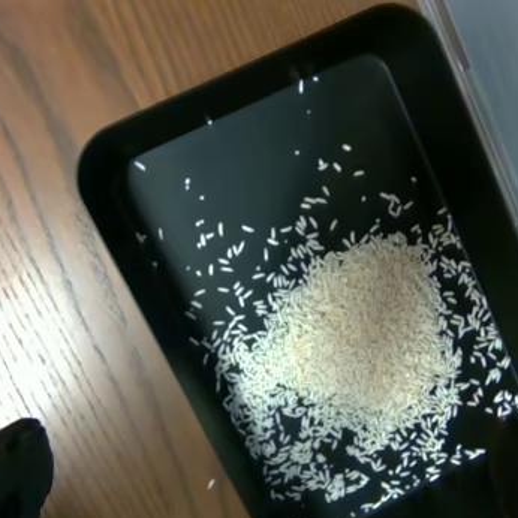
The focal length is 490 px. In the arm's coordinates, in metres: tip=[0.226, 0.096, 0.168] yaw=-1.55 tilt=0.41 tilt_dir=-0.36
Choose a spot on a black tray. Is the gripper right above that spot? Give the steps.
Black tray: pixel (375, 57)
Spot straight below the gripper: (214, 309)
Gap right in the picture ≈ 0.087 m
Gap up in the picture ≈ 0.137 m
Picture right, in the arm's axes = (cos(yaw), sin(yaw)) = (cos(-1.55), sin(-1.55)) = (0.021, -1.000)
Picture up, in the arm's axes = (-sin(yaw), cos(yaw)) = (1.000, 0.021)
Move = gap right × picture right + gap up × picture up = 0.087 × (0.021, -1.000) + 0.137 × (1.000, 0.021) = (0.139, -0.084) m
New position = tip + move = (0.226, 0.096) + (0.139, -0.084) = (0.365, 0.012) m
Length of the move = √(0.139² + (-0.084)²) = 0.162 m
Lined up (within 0.02 m)? 0.162 ≥ 0.02, so no
